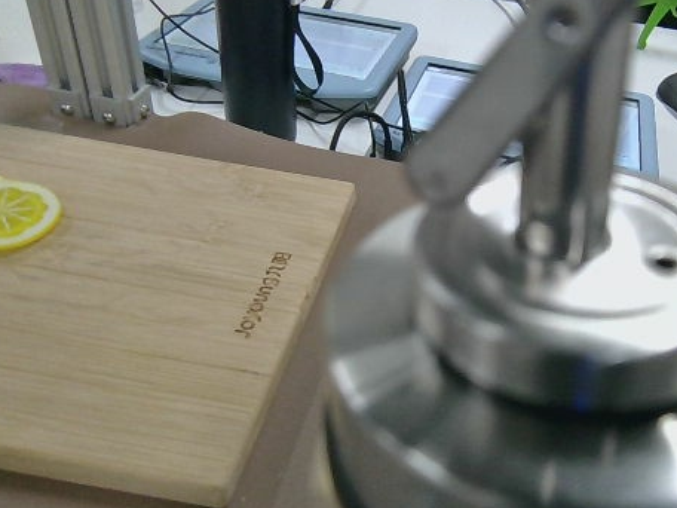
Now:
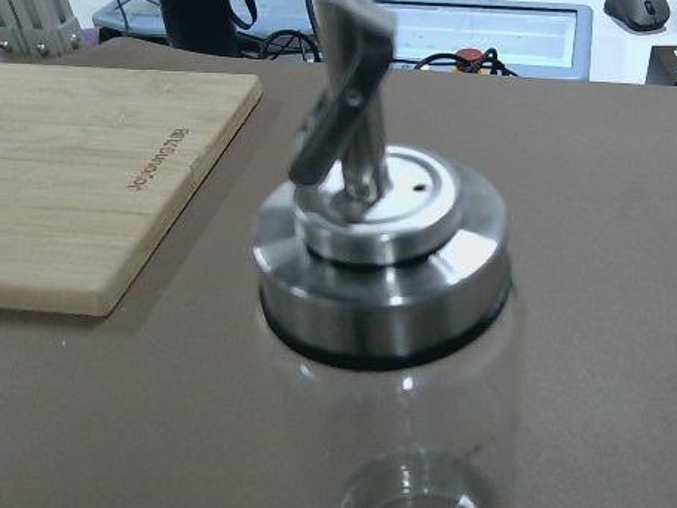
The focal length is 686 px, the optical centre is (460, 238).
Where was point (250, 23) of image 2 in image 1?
[315, 88]
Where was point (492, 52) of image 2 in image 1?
hidden
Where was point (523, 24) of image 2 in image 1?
hidden
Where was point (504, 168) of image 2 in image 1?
hidden
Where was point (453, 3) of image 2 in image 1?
hidden
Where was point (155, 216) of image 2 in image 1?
[270, 376]
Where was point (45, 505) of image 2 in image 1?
out of view
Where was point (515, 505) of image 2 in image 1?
out of view
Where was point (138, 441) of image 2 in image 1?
out of view
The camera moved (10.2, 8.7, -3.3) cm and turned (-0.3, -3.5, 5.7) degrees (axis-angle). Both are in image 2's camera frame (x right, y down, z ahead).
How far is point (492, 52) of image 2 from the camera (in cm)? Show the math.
Match in image 1: hidden, so can't triangulate
Depth ~ 63.4 cm
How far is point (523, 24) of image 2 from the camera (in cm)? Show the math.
Match in image 1: hidden, so can't triangulate
Depth ~ 81.9 cm
